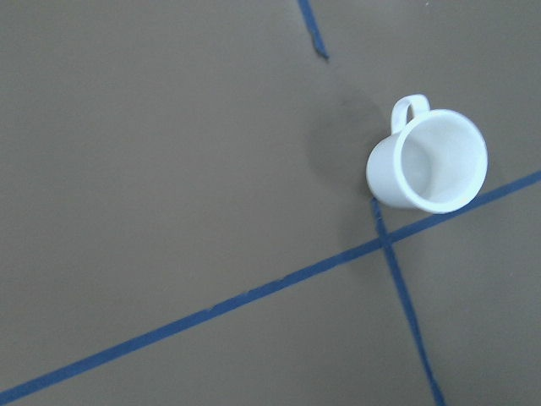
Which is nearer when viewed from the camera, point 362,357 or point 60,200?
point 60,200

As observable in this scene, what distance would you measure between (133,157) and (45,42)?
0.120 metres

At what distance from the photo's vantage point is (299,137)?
13.76 inches

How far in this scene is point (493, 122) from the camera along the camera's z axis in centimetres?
37.6

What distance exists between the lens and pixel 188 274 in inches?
12.85

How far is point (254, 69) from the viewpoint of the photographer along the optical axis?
0.348m

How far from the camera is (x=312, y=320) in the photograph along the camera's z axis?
0.340 metres

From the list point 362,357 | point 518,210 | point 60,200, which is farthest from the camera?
point 518,210

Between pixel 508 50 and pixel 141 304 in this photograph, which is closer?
pixel 141 304

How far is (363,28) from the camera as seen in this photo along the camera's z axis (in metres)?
0.364

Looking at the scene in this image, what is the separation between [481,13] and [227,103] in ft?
0.865

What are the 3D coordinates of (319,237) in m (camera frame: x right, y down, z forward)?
(0.042, 0.028, 0.346)

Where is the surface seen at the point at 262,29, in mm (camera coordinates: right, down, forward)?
(-8, -157, 351)

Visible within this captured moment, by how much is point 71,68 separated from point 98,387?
26.1 centimetres

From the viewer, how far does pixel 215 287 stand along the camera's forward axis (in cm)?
32.9

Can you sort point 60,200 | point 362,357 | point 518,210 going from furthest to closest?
point 518,210
point 362,357
point 60,200

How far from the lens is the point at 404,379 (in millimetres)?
348

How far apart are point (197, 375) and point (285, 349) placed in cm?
7.5

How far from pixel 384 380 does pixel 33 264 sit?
0.310 meters

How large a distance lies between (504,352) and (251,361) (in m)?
0.235

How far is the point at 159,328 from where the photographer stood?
1.049ft

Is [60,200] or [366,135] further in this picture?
[366,135]

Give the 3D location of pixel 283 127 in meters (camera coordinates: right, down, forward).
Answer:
(0.011, -0.069, 0.348)
